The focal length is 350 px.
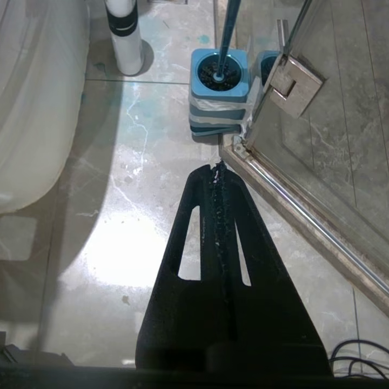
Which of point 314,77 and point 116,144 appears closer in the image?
point 314,77

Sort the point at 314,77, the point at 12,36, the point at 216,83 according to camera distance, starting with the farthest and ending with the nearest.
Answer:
the point at 216,83, the point at 314,77, the point at 12,36

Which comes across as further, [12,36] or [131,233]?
[131,233]

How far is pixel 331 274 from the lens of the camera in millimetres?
652

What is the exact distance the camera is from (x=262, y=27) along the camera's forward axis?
1.677 ft

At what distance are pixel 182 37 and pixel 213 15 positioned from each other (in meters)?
0.098

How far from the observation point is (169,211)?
2.208ft

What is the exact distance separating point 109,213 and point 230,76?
13.27 inches

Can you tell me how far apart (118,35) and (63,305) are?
0.515 m

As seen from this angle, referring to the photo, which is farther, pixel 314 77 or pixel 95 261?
pixel 95 261

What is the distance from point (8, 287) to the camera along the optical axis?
630mm

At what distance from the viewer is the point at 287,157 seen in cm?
58.7

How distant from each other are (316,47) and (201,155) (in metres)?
0.359

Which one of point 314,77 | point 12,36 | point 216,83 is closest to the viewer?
point 12,36

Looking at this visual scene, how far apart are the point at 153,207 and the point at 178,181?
0.242ft

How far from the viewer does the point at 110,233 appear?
0.667m

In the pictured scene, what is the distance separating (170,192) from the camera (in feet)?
2.277

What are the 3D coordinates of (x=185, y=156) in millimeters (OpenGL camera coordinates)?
(-17, 77, -720)

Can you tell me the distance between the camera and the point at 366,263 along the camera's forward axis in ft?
2.022

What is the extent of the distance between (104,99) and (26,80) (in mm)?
444

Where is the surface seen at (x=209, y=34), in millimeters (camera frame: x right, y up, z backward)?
(35, 376, -822)

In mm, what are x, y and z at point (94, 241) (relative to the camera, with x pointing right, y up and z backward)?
(-191, -90, -661)

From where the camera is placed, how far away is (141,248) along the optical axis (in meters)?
0.659
